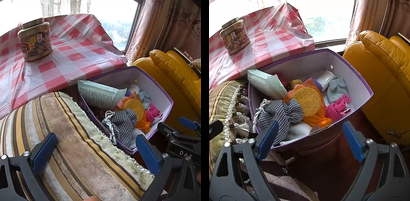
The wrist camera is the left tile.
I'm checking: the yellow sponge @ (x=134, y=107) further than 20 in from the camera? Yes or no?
No
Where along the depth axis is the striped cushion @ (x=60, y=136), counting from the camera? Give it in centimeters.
10.0 cm
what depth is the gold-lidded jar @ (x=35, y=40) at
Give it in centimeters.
21.3 cm
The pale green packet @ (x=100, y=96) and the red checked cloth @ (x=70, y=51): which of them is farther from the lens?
The red checked cloth
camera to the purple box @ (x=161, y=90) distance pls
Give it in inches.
12.9 in
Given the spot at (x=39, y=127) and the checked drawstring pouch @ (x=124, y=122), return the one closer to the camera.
The spot at (x=39, y=127)
